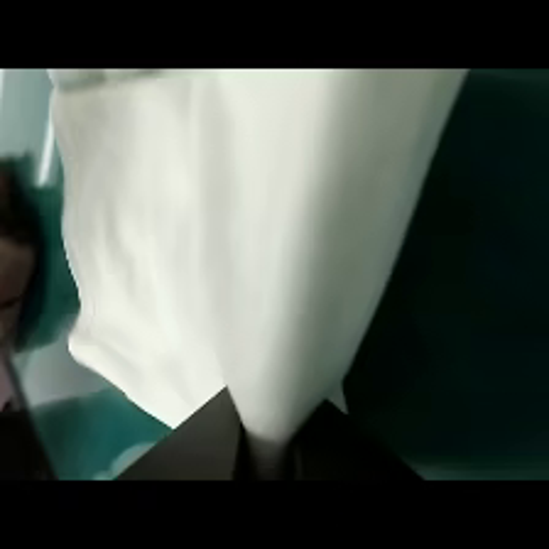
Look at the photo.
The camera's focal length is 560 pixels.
(1) what depth is the spot at pixel (101, 454) at
(Unit: mm)
Solution: 453
(2) Distance, the spot at pixel (42, 361) to the spot at pixel (101, 454)? (Unit: mm)
Solution: 159
(3) I want to know how far the spot at pixel (69, 305) is from the camera. (Unit: mm)
Solution: 495
(4) In this picture, how far from the camera is the spot at pixel (42, 361)? (Unit: mm)
Solution: 569
(5) camera to the spot at pixel (18, 366) distance pls
(Unit: mm)
Solution: 641
(6) What depth does the camera see the spot at pixel (33, 145) at? (Unit: mm)
Solution: 535
(7) how far the spot at pixel (33, 145) from the spot at pixel (69, 305)
(Unit: mm)
Solution: 163
